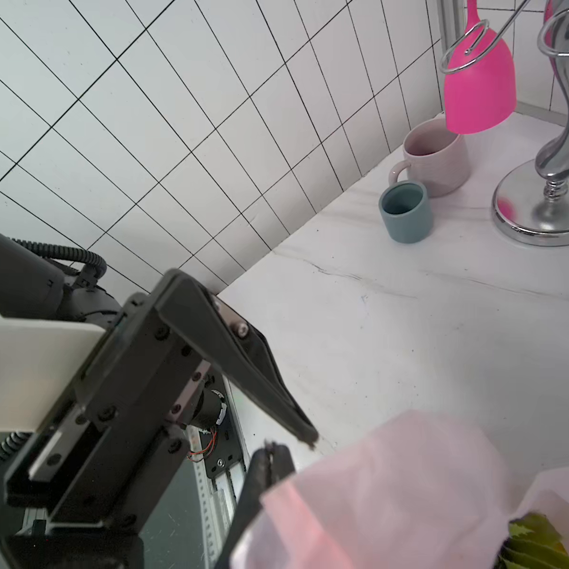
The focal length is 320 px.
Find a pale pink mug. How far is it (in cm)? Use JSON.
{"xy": [435, 149], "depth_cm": 56.0}
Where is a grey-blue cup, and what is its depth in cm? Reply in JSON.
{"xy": [400, 216], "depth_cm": 50.7}
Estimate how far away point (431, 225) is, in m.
0.54
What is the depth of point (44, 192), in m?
0.53
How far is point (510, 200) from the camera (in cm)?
47.9
